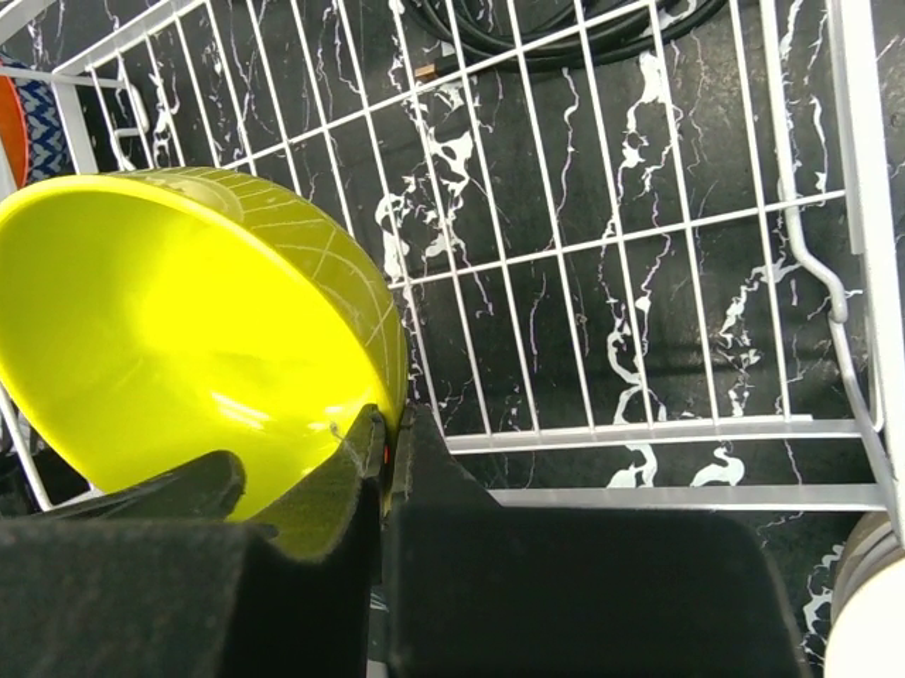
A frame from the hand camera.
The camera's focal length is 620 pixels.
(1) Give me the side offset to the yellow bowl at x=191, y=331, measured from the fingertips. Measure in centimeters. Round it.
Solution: For the yellow bowl at x=191, y=331: 7 cm left.
